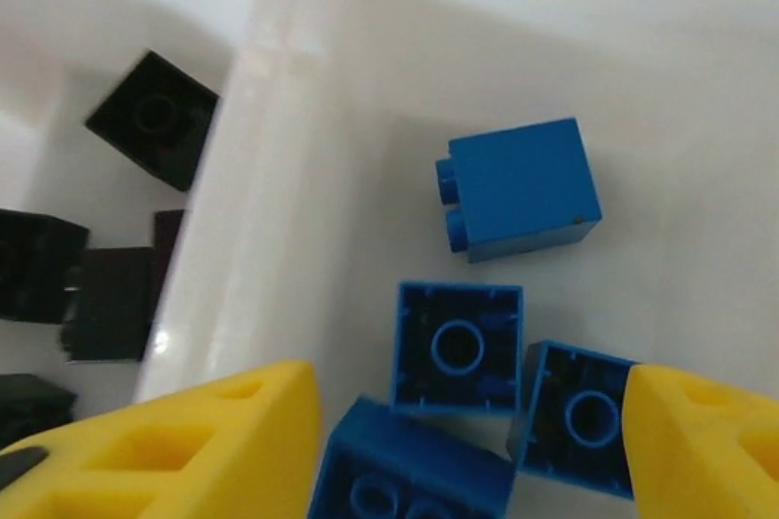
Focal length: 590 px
Reading the photo as a north-up map, which of the blue brick at (565, 430) or the blue lego at (519, 184) would you reach first when walking in from its northern edge? Format: JSON
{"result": "the blue lego"}
Rotating the picture 90 degrees counterclockwise, which would sit farther left, the blue lego at (519, 184) or the blue brick at (565, 430)? Format: JSON
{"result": "the blue lego"}
